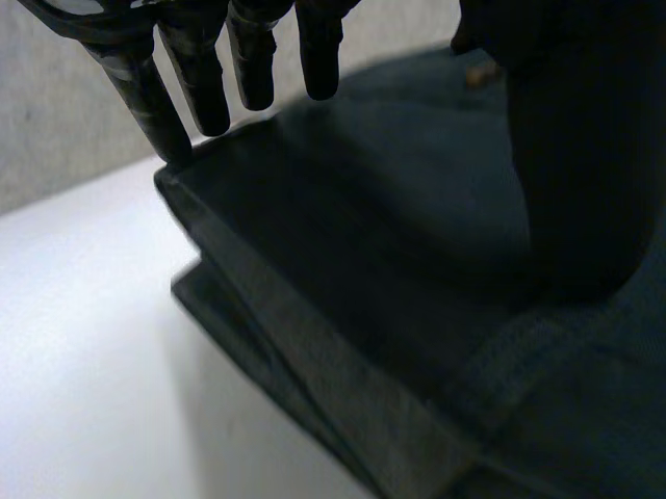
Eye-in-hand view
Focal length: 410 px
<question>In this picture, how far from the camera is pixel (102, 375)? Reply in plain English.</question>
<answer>Pixel (102, 375) has a depth from the camera of 281mm.</answer>
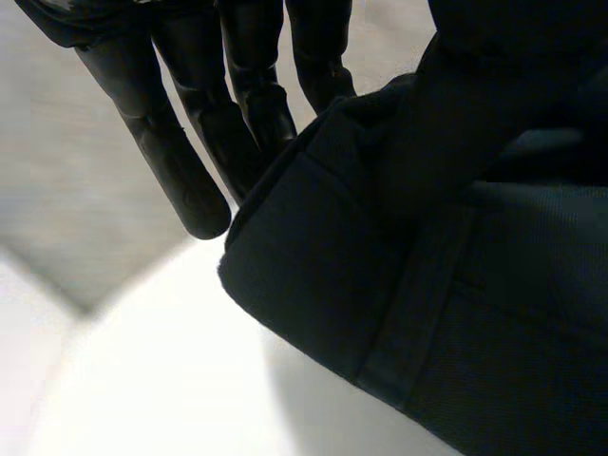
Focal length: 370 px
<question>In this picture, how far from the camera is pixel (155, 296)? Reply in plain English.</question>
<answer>Pixel (155, 296) has a depth from the camera of 432mm.</answer>
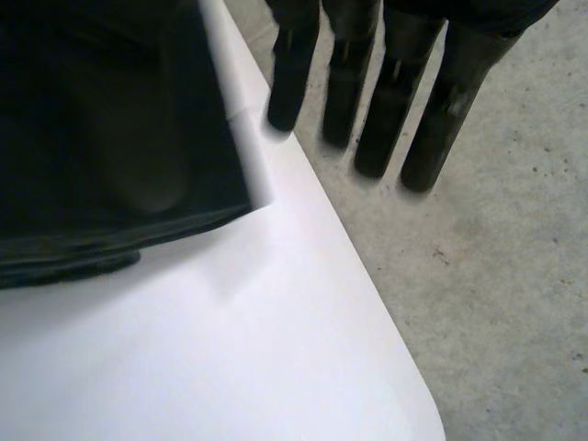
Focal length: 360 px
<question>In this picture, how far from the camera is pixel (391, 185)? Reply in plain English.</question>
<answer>Pixel (391, 185) has a depth from the camera of 527mm.</answer>
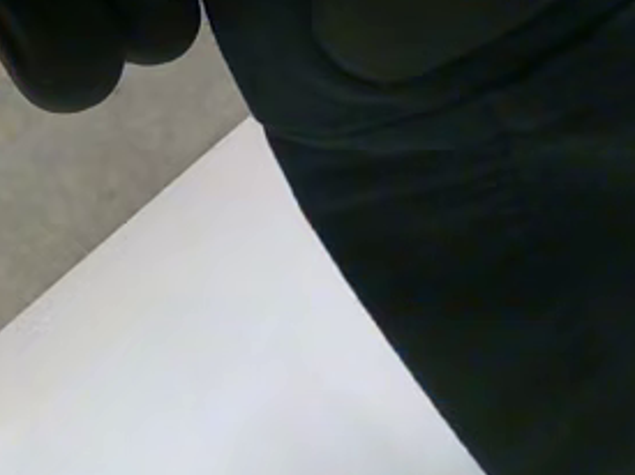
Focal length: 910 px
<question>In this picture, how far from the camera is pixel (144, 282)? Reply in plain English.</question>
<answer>Pixel (144, 282) has a depth from the camera of 727mm.</answer>
